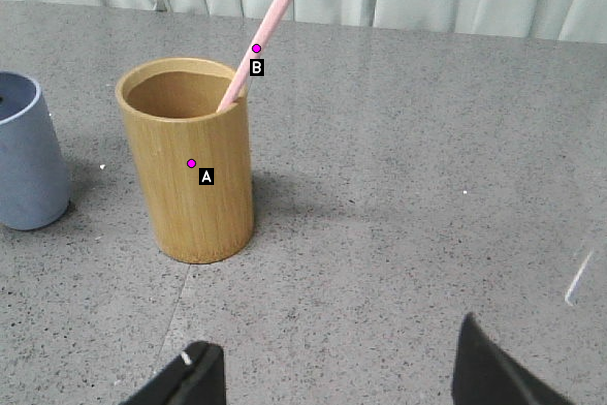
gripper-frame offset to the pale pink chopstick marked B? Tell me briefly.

It needs 1.8 in to the left, 2.7 in up and 8.3 in forward.

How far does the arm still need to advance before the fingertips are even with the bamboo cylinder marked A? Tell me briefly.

8.8 in along the approach axis.

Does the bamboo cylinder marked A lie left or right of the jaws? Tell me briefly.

The answer is left.

